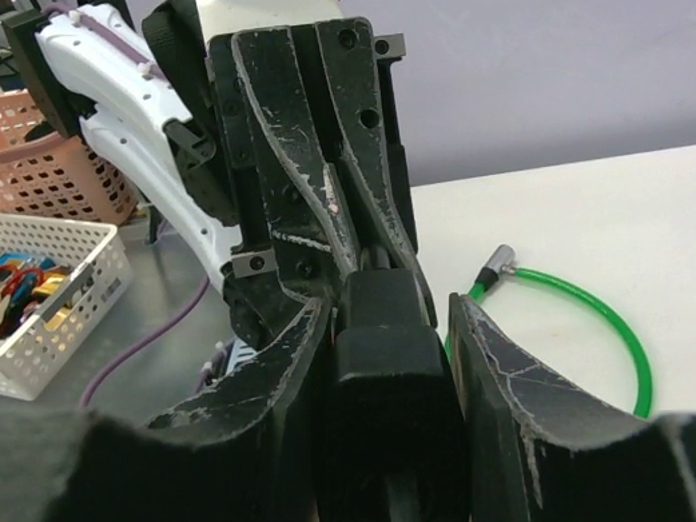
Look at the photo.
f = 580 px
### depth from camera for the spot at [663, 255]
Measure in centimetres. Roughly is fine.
Its depth is about 58 cm.

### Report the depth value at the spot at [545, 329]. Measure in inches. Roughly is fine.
I'd say 22 in.

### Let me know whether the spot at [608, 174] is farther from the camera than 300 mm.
yes

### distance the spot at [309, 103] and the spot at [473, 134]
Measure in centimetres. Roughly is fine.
Estimated: 59 cm.

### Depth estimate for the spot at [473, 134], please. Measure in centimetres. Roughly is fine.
About 76 cm.

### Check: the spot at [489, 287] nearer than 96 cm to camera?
yes

